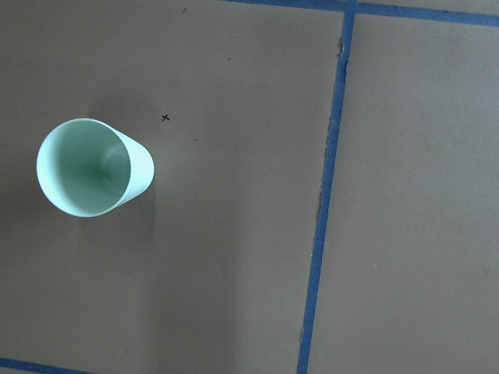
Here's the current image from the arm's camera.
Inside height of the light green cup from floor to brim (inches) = 3.2
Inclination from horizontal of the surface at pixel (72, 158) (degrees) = 87
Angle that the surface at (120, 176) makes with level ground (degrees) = 3
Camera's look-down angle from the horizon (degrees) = 86
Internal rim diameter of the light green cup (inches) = 2.7
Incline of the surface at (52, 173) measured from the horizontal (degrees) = 79
